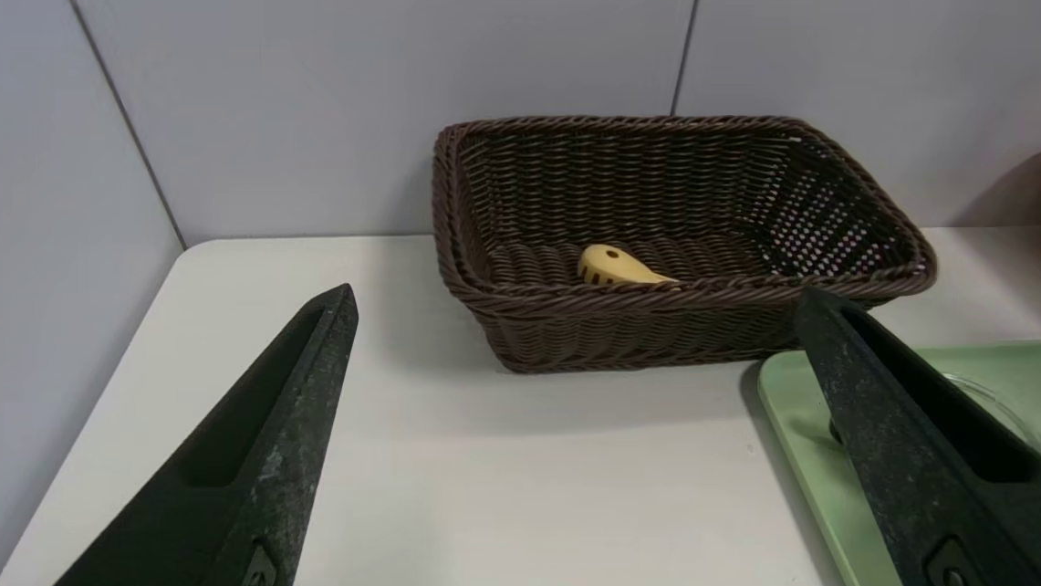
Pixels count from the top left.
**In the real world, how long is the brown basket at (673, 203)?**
298 mm

